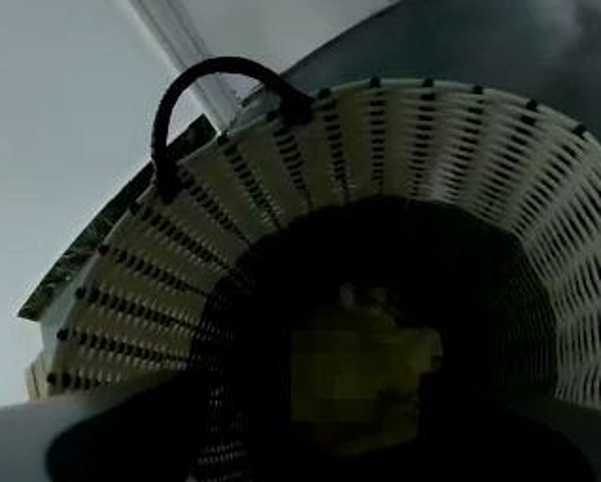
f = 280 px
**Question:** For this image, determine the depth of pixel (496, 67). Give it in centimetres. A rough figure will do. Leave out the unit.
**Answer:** 67

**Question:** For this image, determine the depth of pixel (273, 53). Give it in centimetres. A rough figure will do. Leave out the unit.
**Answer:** 79

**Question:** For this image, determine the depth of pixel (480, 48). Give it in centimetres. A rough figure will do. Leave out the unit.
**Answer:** 71

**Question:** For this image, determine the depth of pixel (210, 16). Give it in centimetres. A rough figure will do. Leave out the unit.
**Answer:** 61

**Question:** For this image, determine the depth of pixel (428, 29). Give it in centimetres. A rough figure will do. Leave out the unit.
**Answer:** 80

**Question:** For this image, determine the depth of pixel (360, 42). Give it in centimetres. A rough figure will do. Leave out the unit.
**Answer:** 85

